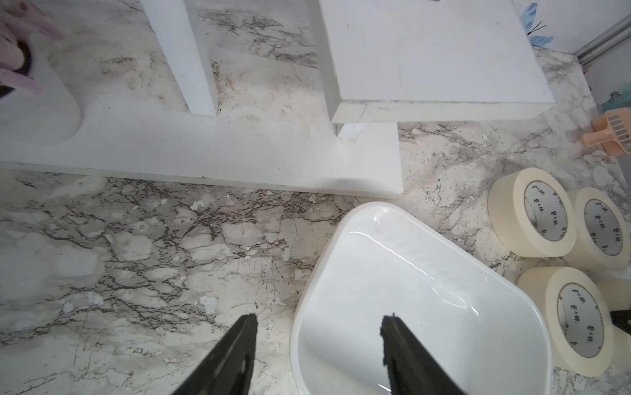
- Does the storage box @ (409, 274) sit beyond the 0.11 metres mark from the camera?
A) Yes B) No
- A
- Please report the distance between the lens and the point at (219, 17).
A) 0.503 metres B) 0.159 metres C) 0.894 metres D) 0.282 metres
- D
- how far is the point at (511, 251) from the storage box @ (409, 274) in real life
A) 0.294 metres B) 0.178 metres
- B
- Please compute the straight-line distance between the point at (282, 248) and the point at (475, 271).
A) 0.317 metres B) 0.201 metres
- B
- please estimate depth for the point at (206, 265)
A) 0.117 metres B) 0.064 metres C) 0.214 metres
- C
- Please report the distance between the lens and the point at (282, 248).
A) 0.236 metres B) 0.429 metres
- A
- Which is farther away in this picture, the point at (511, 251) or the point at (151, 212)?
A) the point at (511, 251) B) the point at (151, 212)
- A
